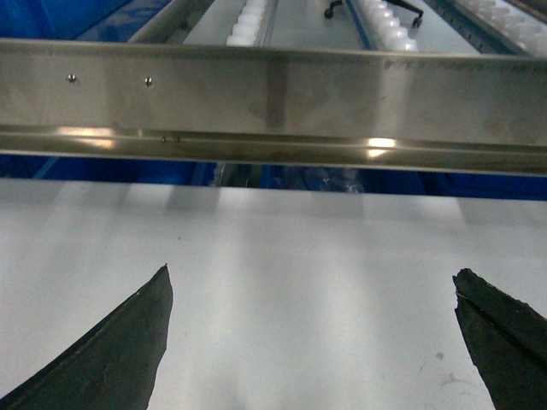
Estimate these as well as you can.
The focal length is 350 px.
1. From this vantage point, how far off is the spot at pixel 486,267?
Around 33.2 cm.
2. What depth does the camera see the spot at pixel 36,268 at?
That's 32.1 cm.
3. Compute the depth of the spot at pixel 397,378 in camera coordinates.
Depth: 26.7 cm.
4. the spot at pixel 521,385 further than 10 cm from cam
nope
